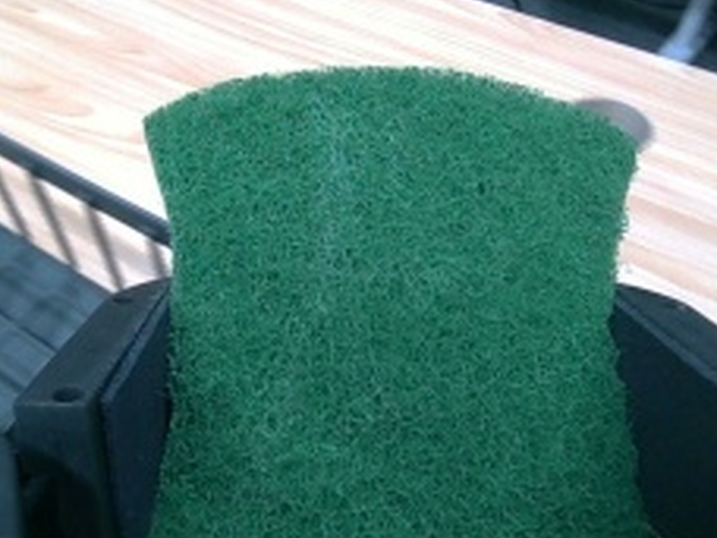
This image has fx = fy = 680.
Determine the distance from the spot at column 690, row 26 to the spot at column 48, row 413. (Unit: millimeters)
~1798 mm
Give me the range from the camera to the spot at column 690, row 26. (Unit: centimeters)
Depth: 159.0 cm.
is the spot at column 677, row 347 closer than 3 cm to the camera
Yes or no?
No
